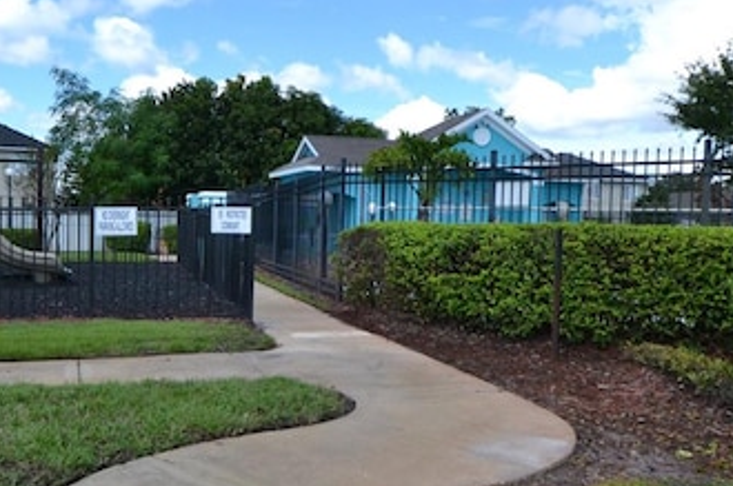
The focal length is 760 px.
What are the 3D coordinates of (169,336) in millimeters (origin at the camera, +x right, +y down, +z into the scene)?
(-2158, 1022, 8122)

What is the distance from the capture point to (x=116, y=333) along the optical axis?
319 inches

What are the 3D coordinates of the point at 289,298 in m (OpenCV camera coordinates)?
(-1.32, 0.94, 12.78)

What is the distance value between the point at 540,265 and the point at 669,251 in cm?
119

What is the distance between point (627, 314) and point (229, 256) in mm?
5276

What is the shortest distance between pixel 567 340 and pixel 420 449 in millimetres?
3561

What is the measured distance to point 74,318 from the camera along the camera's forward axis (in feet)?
30.7

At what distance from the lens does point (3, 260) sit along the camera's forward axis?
12.4m

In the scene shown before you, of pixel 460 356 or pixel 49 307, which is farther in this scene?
pixel 49 307

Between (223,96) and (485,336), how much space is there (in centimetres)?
4074

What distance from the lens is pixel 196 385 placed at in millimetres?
6127

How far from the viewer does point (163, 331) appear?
836cm

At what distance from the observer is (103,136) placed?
3726cm

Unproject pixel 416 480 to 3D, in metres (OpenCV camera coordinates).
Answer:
(0.27, 1.32, 4.28)

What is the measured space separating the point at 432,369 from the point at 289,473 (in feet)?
10.5

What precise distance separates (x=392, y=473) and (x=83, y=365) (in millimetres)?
3832

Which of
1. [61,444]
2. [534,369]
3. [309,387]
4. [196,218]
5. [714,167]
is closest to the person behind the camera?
[61,444]

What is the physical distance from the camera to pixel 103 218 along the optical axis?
31.5 ft

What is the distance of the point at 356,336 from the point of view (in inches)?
359

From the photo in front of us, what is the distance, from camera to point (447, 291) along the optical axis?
8777mm

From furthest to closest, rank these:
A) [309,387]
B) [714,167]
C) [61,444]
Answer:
[714,167] > [309,387] > [61,444]

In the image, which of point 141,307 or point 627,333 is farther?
point 141,307

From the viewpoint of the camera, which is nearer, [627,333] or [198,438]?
[198,438]
